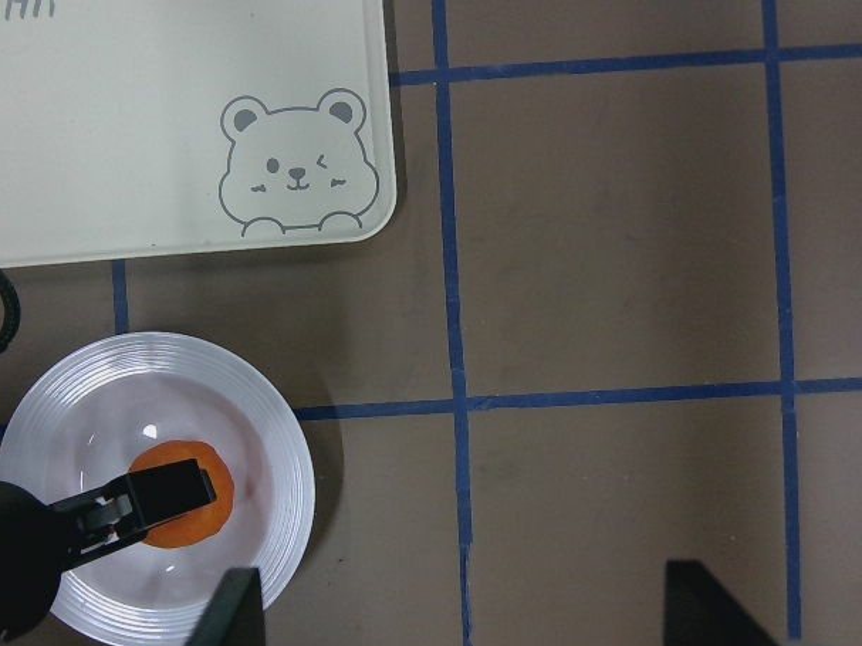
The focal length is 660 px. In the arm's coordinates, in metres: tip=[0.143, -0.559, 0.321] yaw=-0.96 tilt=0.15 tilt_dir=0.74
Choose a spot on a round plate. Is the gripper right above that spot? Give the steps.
Round plate: at (128, 393)
Where the gripper would land: (438, 436)
Error right in the image ~ -0.218 m
Error up in the image ~ 0.037 m
Image right, in the arm's axes = (cos(yaw), sin(yaw)) = (cos(-0.96), sin(-0.96)) = (0.574, -0.819)
Image up, in the arm's axes = (-sin(yaw), cos(yaw)) = (0.819, 0.574)
Move = error right * image right + error up * image up = -0.218 * (0.574, -0.819) + 0.037 * (0.819, 0.574) = (-0.095, 0.200) m
Target = tip + move = (0.143, -0.559) + (-0.095, 0.200) = (0.048, -0.359) m
Length of the move = sqrt((-0.095)**2 + 0.200**2) = 0.221 m
Lined up (within 0.02 m)? 0.221 >= 0.02, so no
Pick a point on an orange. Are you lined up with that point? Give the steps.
Orange: at (203, 521)
Where the gripper would land: (438, 436)
Error right in the image ~ -0.154 m
Error up in the image ~ -0.045 m
Image right, in the arm's axes = (cos(yaw), sin(yaw)) = (cos(-0.96), sin(-0.96)) = (0.574, -0.819)
Image up, in the arm's axes = (-sin(yaw), cos(yaw)) = (0.819, 0.574)
Move = error right * image right + error up * image up = -0.154 * (0.574, -0.819) + (-0.045) * (0.819, 0.574) = (-0.125, 0.100) m
Target = tip + move = (0.143, -0.559) + (-0.125, 0.100) = (0.018, -0.459) m
Length of the move = sqrt((-0.125)**2 + 0.100**2) = 0.160 m
Lined up (within 0.02 m)? 0.160 >= 0.02, so no
